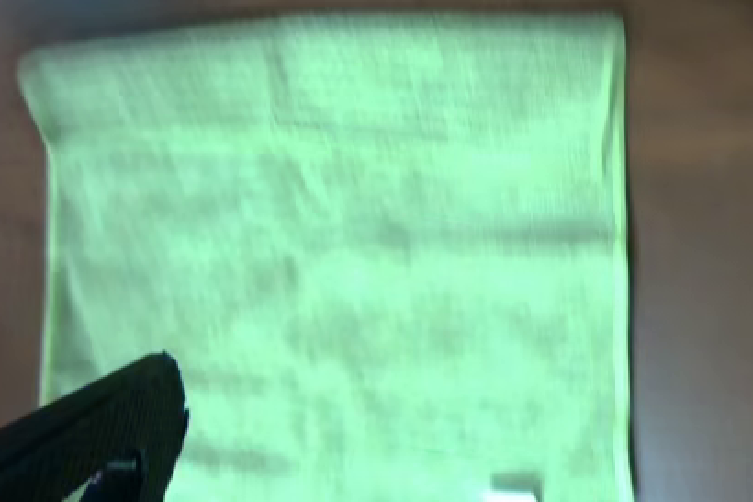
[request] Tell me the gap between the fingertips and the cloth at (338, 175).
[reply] 19.5 cm
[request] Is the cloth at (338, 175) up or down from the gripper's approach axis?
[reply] down
